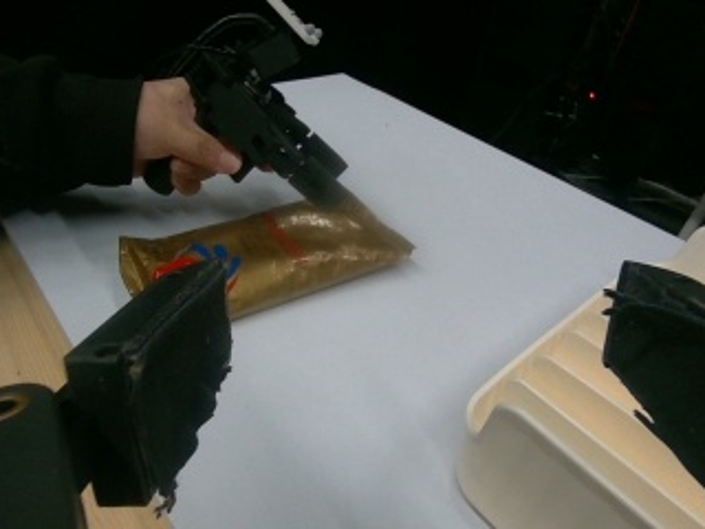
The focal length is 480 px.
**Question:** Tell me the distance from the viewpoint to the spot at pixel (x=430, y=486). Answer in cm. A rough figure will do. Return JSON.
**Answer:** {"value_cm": 24}

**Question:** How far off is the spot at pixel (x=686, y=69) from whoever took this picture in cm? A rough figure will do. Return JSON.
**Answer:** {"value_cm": 171}

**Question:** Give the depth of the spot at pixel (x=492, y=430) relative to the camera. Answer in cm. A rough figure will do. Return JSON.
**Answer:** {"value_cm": 19}

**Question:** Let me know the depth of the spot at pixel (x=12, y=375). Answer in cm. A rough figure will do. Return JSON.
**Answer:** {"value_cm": 29}

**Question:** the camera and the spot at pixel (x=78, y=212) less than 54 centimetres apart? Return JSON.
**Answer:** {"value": true}

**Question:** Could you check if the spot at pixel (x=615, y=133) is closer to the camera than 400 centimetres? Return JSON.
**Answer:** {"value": true}

